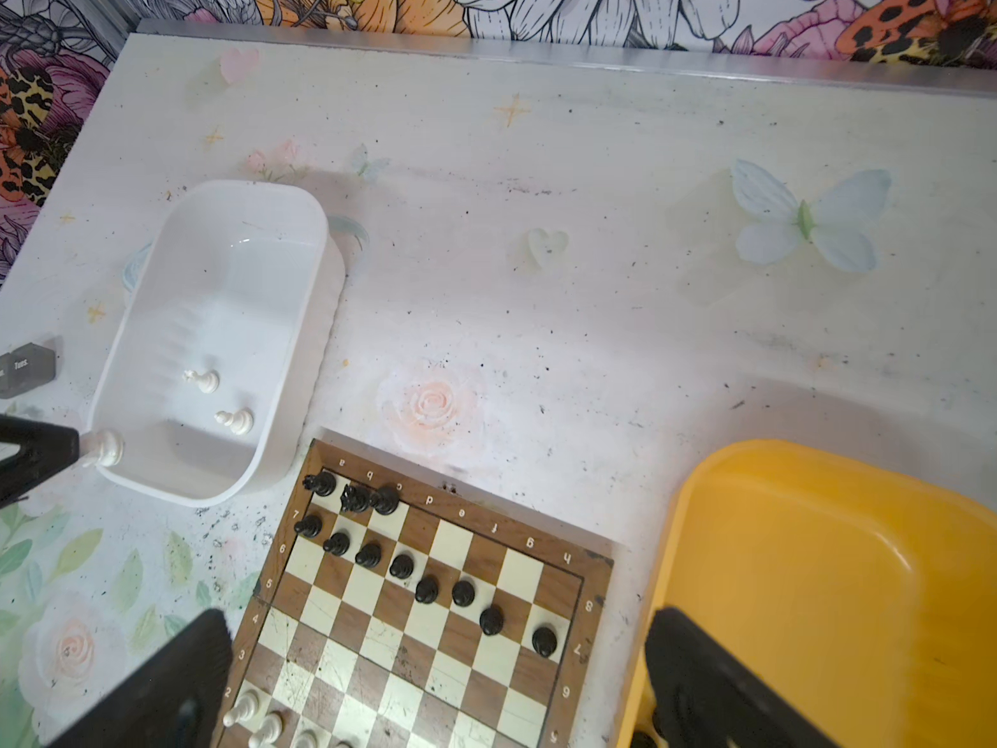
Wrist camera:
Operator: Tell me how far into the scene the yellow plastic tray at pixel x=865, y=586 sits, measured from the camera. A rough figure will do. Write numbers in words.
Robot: twenty-six centimetres
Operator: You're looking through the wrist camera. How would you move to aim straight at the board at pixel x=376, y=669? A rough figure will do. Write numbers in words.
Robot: left four centimetres; down twenty-one centimetres
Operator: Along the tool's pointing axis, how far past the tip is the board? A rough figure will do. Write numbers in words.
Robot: twelve centimetres
